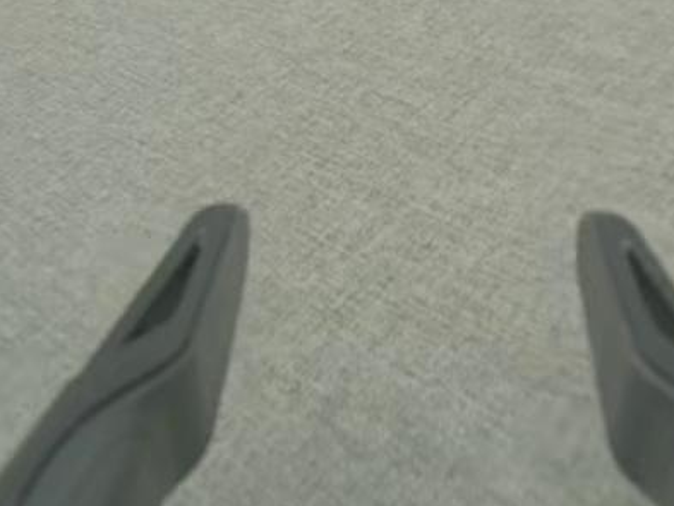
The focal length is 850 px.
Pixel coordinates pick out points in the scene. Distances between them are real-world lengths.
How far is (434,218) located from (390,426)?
1.85 inches

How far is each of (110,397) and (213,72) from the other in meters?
0.156

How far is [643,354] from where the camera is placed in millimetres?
83

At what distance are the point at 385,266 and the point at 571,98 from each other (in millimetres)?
63

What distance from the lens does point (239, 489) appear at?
0.132 meters

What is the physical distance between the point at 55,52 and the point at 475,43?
0.128 m

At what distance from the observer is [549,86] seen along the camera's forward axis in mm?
188

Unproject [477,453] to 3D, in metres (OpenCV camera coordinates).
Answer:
(0.021, 0.030, 0.126)

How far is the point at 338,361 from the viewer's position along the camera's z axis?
14.4 cm

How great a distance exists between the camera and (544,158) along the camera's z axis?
0.557ft

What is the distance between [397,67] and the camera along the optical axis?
208mm

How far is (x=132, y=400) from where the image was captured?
8.2cm

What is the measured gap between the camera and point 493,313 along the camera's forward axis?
0.472 ft

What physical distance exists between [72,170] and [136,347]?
0.425 feet

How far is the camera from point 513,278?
0.148 meters

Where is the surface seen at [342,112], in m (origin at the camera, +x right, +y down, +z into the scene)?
(0.001, -0.034, 0.198)

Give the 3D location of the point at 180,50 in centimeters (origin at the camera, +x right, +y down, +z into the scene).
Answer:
(-4.4, -5.8, 23.8)

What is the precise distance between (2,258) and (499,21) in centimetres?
13.3
